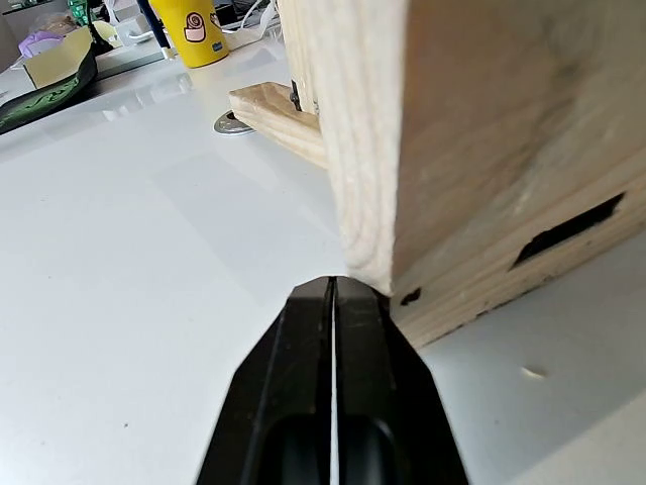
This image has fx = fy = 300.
1. I want the one farther from the camera, the surface at column 134, row 196 or the surface at column 525, row 368.
the surface at column 134, row 196
2. Verify: the surface at column 262, row 153 has smaller depth from the camera than the surface at column 451, row 310. Yes or no?
no
3. Say which is nearer to the lens: the surface at column 33, row 233 or the surface at column 105, row 278.
the surface at column 105, row 278
4. Please give distance of the surface at column 33, row 233 from the surface at column 105, row 278.
9.5 centimetres
5. Work out how far the surface at column 313, row 246 is from the camera's viewpoint.
14.2 centimetres
